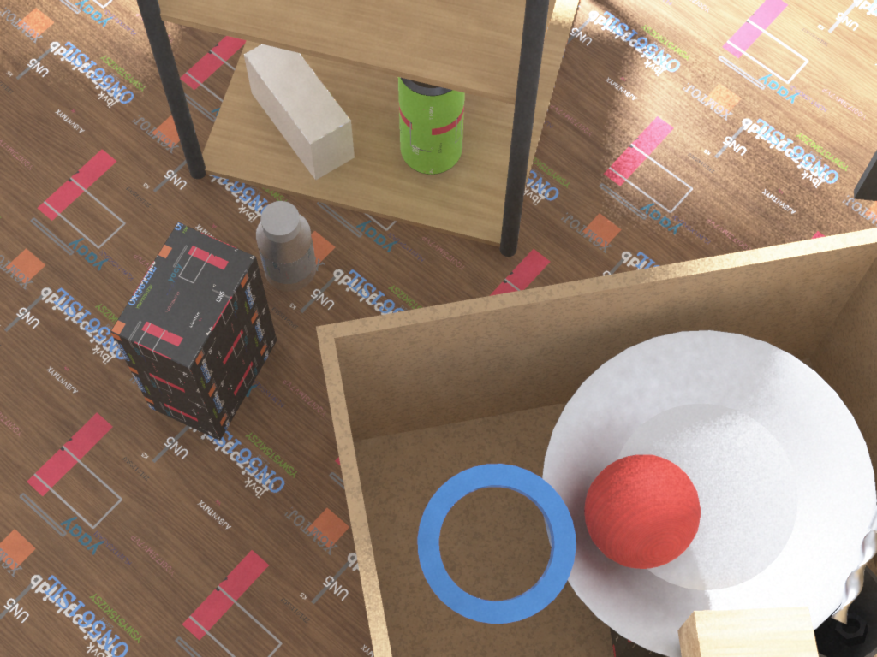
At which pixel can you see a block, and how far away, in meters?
(301, 108), 1.194 meters

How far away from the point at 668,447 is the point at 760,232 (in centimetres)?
29.7

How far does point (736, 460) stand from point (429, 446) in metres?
0.258

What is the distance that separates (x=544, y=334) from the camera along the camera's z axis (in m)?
1.021

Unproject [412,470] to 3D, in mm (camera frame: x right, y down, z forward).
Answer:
(-21, 112, 1144)

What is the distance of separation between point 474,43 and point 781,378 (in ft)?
1.042

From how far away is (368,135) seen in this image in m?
1.256

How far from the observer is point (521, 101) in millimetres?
995

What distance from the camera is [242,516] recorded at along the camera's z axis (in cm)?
113.2

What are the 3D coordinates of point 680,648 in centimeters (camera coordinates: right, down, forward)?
(15.8, 20.9, 95.0)

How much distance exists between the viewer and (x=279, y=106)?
1204 millimetres

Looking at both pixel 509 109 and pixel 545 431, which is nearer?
pixel 545 431

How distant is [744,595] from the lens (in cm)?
98.5

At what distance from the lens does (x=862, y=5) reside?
132.1 cm

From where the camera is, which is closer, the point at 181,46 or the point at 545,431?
the point at 545,431

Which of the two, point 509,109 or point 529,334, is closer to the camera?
point 529,334

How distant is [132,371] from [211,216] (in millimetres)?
197

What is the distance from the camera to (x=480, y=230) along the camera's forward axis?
1.222 metres
